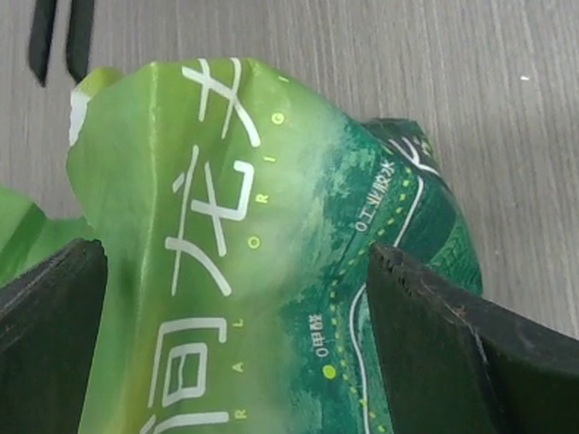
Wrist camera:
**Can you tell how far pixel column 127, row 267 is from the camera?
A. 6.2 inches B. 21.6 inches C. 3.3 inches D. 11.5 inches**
A

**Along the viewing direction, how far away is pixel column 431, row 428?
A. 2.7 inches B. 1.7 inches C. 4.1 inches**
C

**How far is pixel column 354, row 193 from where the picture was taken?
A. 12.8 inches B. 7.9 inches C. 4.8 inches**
B

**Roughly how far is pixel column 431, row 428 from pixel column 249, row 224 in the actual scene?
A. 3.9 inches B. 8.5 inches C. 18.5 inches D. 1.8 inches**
A

